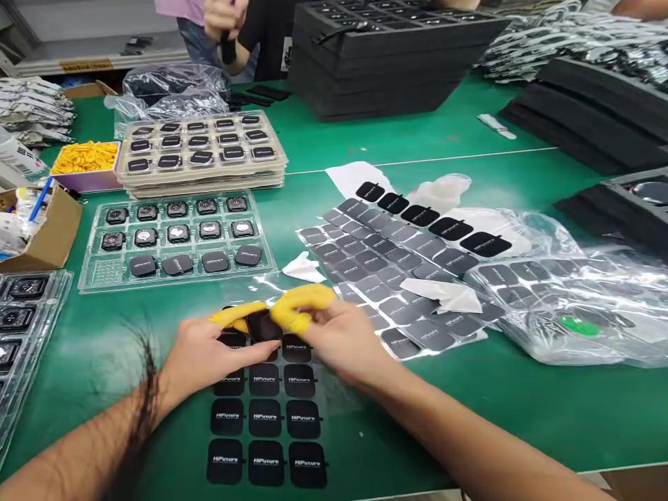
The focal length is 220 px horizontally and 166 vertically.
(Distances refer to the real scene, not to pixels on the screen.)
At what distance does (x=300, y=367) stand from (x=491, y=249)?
332 millimetres

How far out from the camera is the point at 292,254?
1.187 feet

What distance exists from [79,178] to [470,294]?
67.7cm

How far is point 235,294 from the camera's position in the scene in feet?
0.982

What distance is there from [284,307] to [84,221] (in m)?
0.424

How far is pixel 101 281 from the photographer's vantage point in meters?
0.231

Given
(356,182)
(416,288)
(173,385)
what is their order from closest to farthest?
(173,385) → (416,288) → (356,182)

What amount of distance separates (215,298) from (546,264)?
1.591 ft

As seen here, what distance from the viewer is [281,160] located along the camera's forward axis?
392mm

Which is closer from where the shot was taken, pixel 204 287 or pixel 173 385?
pixel 173 385

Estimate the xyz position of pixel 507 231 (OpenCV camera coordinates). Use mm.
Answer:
(252, -38, 501)

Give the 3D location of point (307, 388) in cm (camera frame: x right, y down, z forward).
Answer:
(-2.9, 21.7, 26.9)

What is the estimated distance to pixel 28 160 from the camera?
232mm

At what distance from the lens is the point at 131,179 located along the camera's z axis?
28.5 cm

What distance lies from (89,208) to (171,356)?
0.406 metres

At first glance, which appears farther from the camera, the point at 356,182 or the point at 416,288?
the point at 356,182

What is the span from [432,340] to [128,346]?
0.396 metres

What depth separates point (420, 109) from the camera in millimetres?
716

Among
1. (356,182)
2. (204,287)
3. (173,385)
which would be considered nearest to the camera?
(173,385)

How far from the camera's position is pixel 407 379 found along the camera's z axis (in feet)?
0.745

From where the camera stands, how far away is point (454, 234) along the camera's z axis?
0.425 metres

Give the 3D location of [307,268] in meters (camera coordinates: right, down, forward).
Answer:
(-0.039, 0.037, 0.355)
